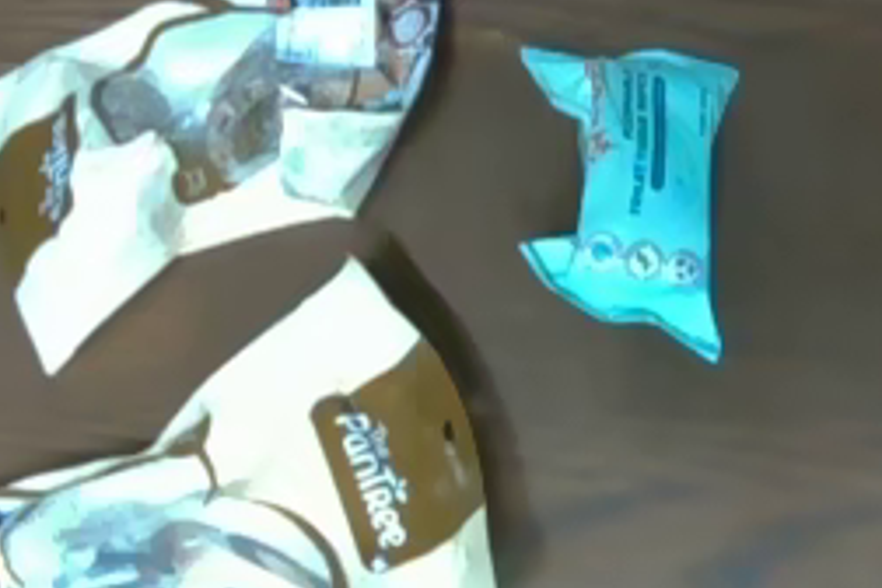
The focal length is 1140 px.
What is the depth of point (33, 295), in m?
0.479
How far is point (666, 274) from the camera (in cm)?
40.5
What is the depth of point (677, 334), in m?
0.414
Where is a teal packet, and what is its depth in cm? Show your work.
Pixel: (631, 190)
Edge pixels: (616, 322), (630, 52)
Size in the image = sqrt((630 - 616)^2 + (322 - 52)^2) = 270 px
Actual size: about 10.5 cm
Depth = focal length * actual size / size in the image = 1140 * 10.5 / 270 = 44.3 cm
